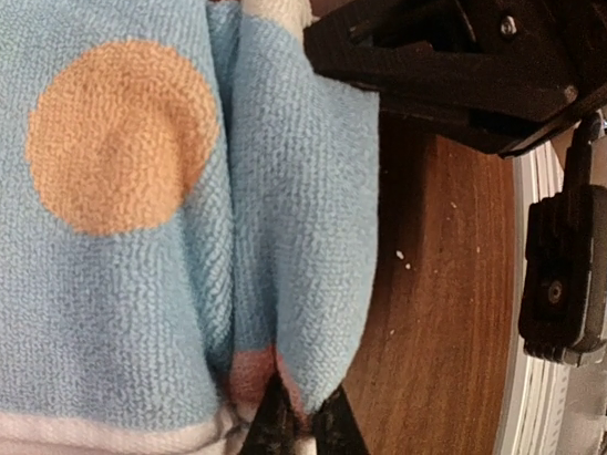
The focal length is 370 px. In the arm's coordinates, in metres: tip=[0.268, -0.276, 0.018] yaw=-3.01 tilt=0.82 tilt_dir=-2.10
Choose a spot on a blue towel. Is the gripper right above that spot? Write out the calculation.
Blue towel: at (156, 184)
Where the gripper would land: (272, 378)
Error right in the picture: about -0.042 m
Error up in the picture: about 0.052 m
Picture right, in the arm's axes = (cos(yaw), sin(yaw)) = (cos(-3.01), sin(-3.01)) = (-0.991, -0.131)
Picture up, in the arm's axes = (-sin(yaw), cos(yaw)) = (0.131, -0.991)
Move = error right * picture right + error up * picture up = -0.042 * (-0.991, -0.131) + 0.052 * (0.131, -0.991) = (0.048, -0.046) m
New position = tip + move = (0.268, -0.276) + (0.048, -0.046) = (0.316, -0.322) m
Length of the move = sqrt(0.048^2 + (-0.046)^2) = 0.066 m
Lined up (within 0.02 m)? 0.066 >= 0.02, so no
